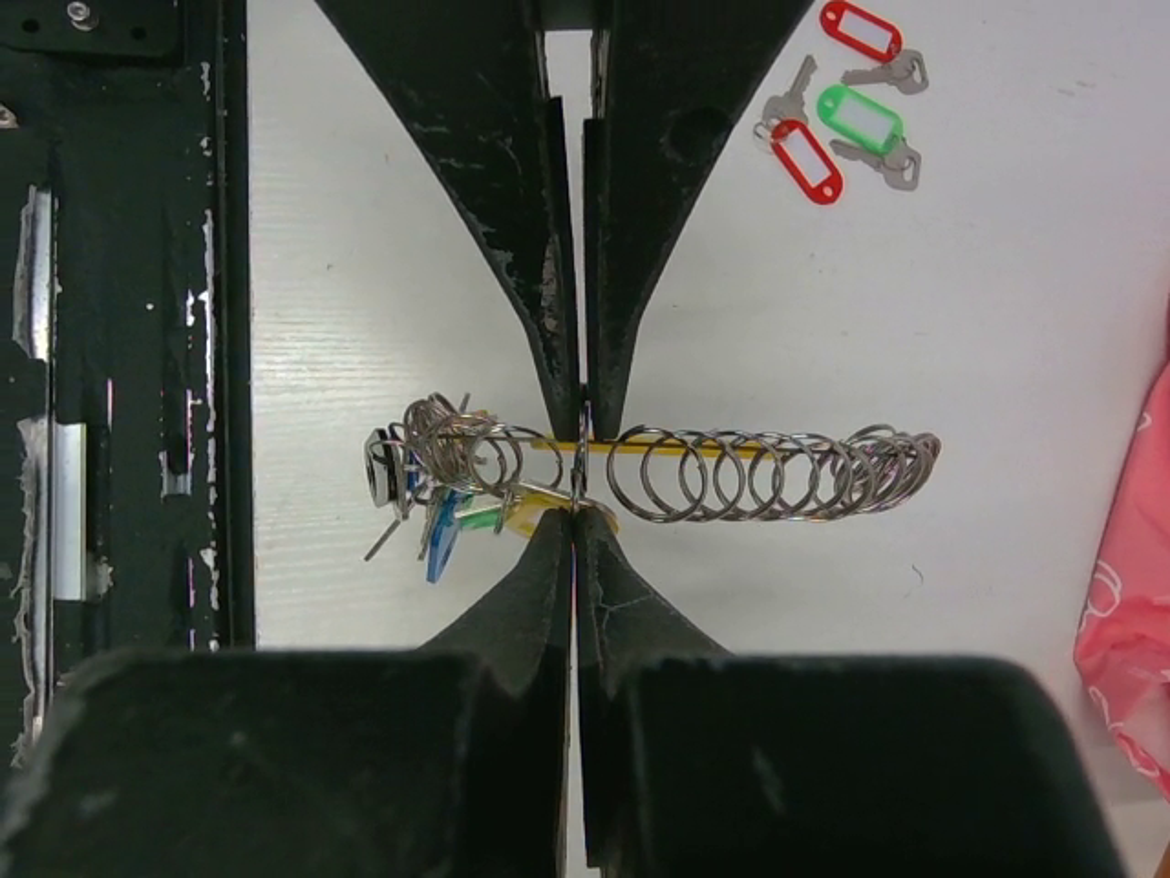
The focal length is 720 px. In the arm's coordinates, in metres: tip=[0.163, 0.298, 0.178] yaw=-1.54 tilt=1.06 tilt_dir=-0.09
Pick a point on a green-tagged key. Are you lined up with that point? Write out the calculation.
Green-tagged key: pixel (847, 110)
Where the gripper would land, going straight down: (499, 538)
Error right in the picture: about 0.179 m
Error up in the picture: about 0.223 m
Picture right, in the arm's axes = (cos(yaw), sin(yaw)) = (cos(-1.54), sin(-1.54)) = (0.031, -1.000)
Picture up, in the arm's axes = (-sin(yaw), cos(yaw)) = (1.000, 0.031)
Move = error right * picture right + error up * picture up = 0.179 * (0.031, -1.000) + 0.223 * (1.000, 0.031) = (0.229, -0.172) m
New position = tip + move = (0.163, 0.298) + (0.229, -0.172) = (0.392, 0.126) m
Distance to move = sqrt(0.229^2 + (-0.172)^2) = 0.286 m
Lined up (within 0.02 m)? 0.286 >= 0.02, so no
